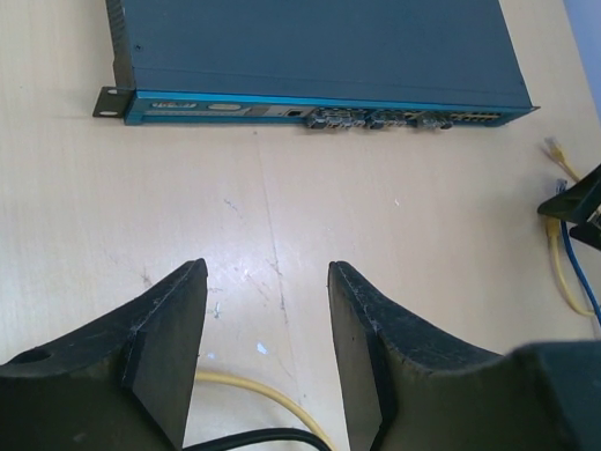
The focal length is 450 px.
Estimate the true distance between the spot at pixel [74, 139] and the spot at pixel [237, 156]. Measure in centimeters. As the crow flies, the spot at pixel [74, 139] to the spot at pixel [237, 156] is 11.6 cm.
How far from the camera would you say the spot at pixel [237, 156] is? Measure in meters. Along the camera's viewing axis, the spot at pixel [237, 156] is 0.350 m out.
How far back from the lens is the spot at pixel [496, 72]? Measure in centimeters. Seen from the camera, the spot at pixel [496, 72] lies at a depth of 48.8 cm.
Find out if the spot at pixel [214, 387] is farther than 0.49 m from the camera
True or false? False
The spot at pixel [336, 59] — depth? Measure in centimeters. Relative to the camera, the spot at pixel [336, 59] sits at a depth of 36.9 cm.
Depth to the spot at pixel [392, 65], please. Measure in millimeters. The spot at pixel [392, 65] has a depth from the camera of 403 mm.
